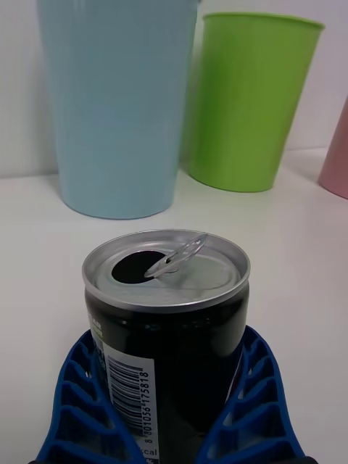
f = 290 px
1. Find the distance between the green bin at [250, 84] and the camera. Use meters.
I'd say 0.366 m.
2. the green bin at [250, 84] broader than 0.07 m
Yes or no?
Yes.
